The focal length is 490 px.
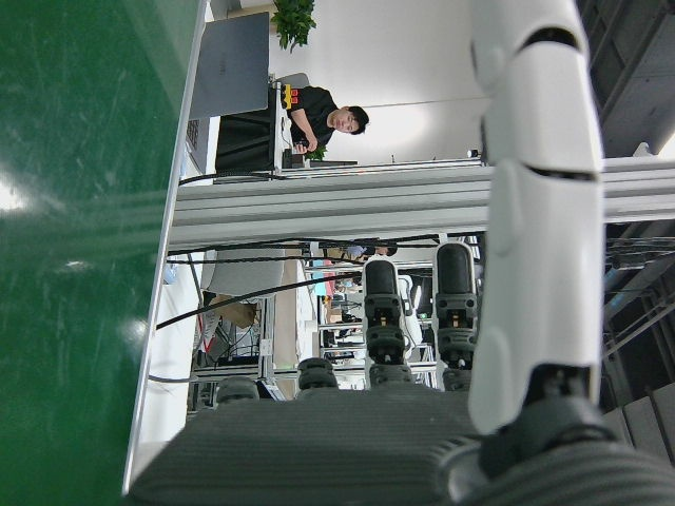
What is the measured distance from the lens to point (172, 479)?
0.076 meters

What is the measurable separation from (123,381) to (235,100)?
0.996 m

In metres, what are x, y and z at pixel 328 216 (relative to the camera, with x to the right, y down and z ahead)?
(-0.010, -0.039, 0.483)

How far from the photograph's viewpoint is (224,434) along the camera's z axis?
0.086m

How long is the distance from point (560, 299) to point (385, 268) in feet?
0.547

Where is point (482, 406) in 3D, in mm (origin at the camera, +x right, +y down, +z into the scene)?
(23, 24, 79)

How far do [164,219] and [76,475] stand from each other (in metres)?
0.161

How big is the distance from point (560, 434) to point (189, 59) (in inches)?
15.64

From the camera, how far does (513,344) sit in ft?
0.243

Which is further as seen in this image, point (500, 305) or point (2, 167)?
point (2, 167)

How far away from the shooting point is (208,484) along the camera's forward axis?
2.93 inches

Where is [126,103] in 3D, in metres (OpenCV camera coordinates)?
(-0.116, -0.083, 0.266)

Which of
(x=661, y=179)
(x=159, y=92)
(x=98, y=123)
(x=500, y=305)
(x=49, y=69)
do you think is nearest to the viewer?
(x=500, y=305)

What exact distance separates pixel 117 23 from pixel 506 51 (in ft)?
0.794

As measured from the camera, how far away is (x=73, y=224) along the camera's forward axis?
207mm

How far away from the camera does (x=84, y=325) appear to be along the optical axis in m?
0.213

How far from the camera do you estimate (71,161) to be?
0.209 metres

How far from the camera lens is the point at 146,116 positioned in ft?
0.964

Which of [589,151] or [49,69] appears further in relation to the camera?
[49,69]

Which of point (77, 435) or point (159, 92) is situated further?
point (159, 92)

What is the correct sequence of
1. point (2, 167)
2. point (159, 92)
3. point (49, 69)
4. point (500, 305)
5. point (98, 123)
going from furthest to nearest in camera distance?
1. point (159, 92)
2. point (98, 123)
3. point (49, 69)
4. point (2, 167)
5. point (500, 305)

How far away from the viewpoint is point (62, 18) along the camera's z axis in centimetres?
20.7
